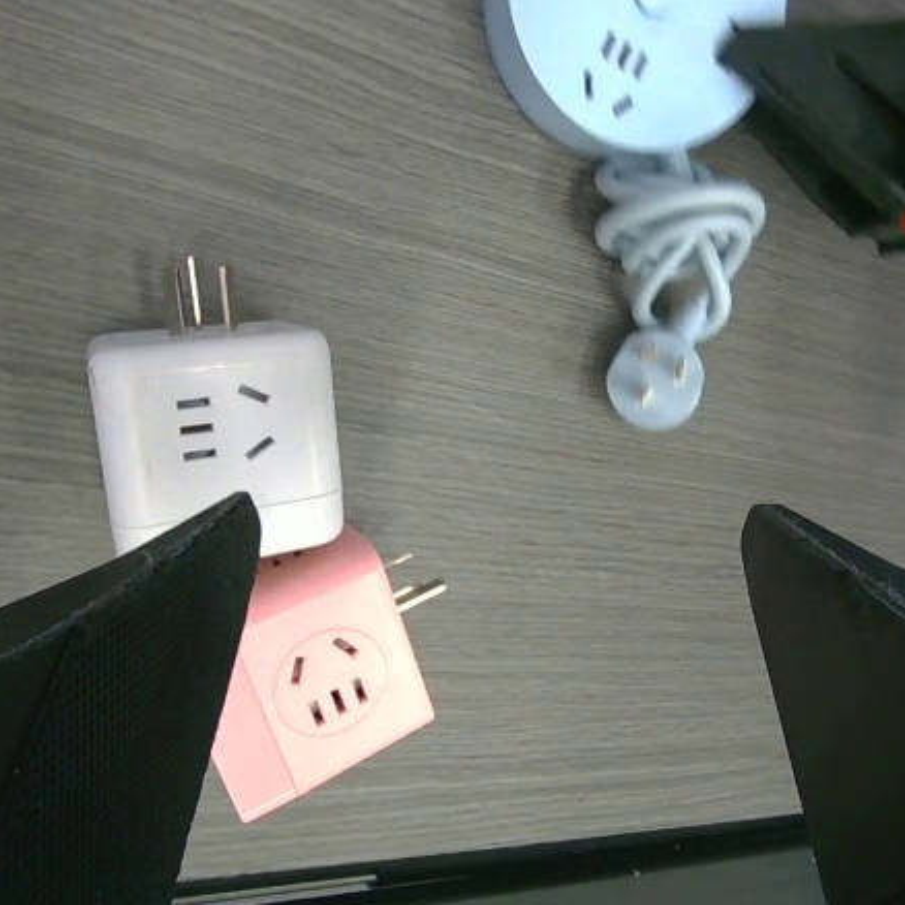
Suppose you skip the pale blue round socket except when it is nearer the camera than the white plug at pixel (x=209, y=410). Do you skip the pale blue round socket?
A) no B) yes
Answer: B
Suppose we store range-from-camera for the white plug and the pale blue round socket. Which gets the maximum of the two ranges, the pale blue round socket or the white plug?
A) the pale blue round socket B) the white plug
Answer: A
Which half of the picture (left or right) would you mask so that the pale blue round socket disappears?
A) left B) right
Answer: B
Which of left or right would make the claim 'the white plug isn't on the gripper's ___' a lie, judging by the camera view?
A) right B) left
Answer: B
Reading the photo left to right like a line of English text, do you come to the white plug before or after the photo's centre?
A) before B) after
Answer: A
Turned upside down, would this picture show the pale blue round socket on the gripper's left?
A) yes B) no
Answer: A
